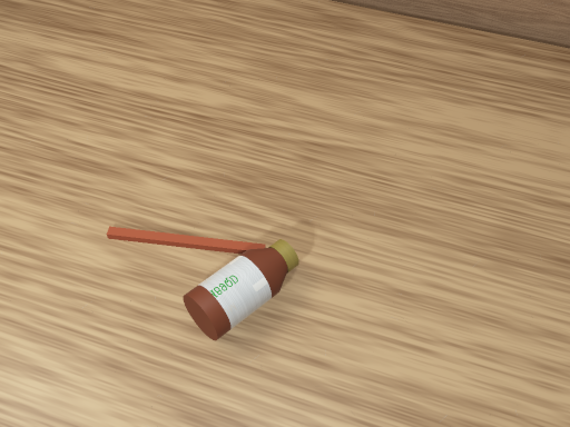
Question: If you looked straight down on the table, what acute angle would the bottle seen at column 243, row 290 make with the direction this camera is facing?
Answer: around 48°

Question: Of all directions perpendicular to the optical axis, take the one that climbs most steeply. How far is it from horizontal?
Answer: around 39°

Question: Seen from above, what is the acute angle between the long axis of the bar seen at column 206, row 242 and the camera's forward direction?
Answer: around 81°

